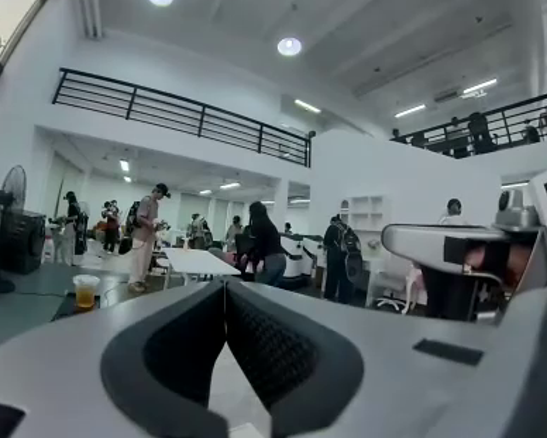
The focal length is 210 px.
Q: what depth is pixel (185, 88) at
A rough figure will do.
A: 3.84 meters, roughly.
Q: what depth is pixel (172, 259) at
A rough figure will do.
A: 2.02 meters, roughly.
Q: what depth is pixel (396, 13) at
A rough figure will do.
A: 3.48 meters, roughly.
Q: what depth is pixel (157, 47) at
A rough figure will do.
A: 3.33 meters, roughly.
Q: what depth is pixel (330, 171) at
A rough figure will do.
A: 5.14 meters, roughly.
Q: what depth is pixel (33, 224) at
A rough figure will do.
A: 1.86 meters, roughly.
